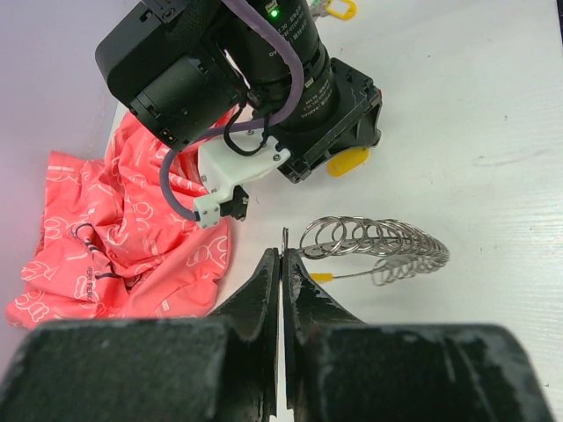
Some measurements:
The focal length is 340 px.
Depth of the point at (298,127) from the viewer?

25.6 cm.

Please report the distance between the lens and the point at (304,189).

38.4 cm.

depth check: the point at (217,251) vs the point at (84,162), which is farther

The point at (84,162).

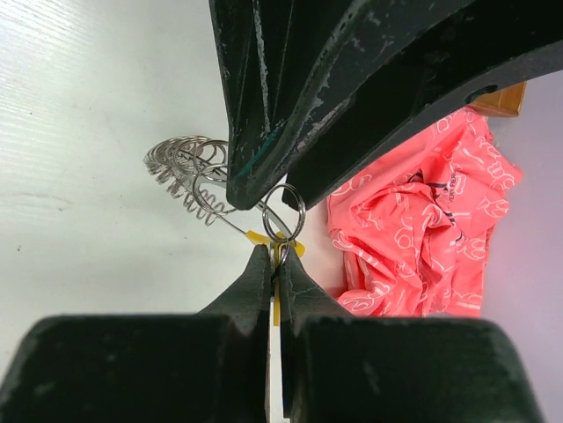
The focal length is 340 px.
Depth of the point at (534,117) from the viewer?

59.4 cm.

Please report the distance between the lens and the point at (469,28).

8.7 cm.

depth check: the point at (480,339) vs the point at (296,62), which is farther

The point at (296,62).

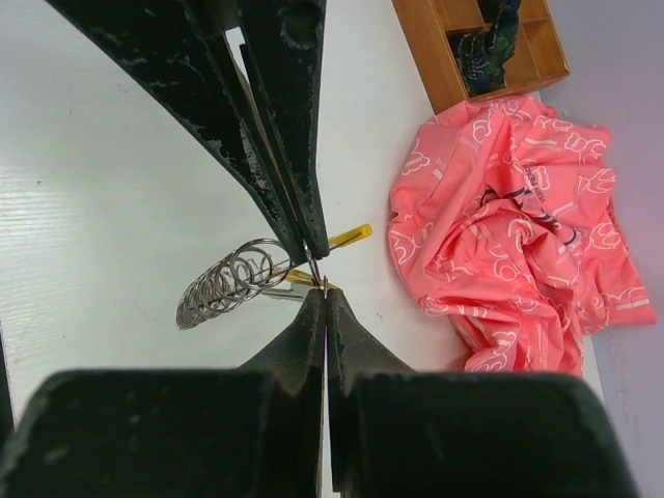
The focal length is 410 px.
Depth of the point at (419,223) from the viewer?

42.7 cm.

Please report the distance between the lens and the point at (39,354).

27.1 cm.

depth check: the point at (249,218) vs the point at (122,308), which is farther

The point at (249,218).

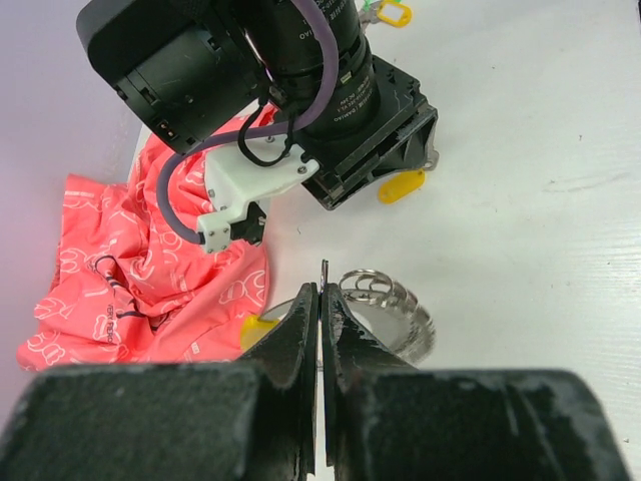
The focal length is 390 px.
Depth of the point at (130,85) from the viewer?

16.0 cm.

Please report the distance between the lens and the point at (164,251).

42.2 cm.

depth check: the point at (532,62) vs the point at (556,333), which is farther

The point at (532,62).

